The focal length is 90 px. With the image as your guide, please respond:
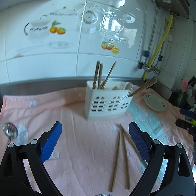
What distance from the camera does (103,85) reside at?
0.341 meters

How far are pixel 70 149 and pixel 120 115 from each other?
0.840ft

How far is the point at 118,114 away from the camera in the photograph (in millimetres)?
396

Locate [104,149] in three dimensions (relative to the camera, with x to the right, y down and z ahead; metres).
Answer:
(0.022, 0.165, 0.268)

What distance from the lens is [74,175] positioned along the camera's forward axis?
6.97 inches

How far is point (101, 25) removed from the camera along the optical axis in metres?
0.302

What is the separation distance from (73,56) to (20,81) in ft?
0.849

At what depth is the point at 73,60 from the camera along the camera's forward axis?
1.173 feet

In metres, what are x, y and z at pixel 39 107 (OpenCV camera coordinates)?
(-0.245, 0.042, 0.336)

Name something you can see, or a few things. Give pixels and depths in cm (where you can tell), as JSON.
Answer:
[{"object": "metal slotted spoon", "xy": [10, 132]}, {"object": "small white dish", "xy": [155, 102], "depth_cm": 54.7}, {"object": "white utensil holder", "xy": [107, 102], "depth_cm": 32.7}, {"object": "pink towel", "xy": [64, 120], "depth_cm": 33.2}]

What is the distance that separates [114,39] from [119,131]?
1.304 ft

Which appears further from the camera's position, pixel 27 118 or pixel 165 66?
pixel 165 66

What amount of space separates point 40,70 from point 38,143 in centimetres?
35.3

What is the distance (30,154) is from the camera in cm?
4.9

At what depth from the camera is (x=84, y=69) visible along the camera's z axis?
403 millimetres

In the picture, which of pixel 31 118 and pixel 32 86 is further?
pixel 32 86

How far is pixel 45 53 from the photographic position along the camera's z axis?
29.1 cm

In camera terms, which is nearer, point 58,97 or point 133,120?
point 58,97
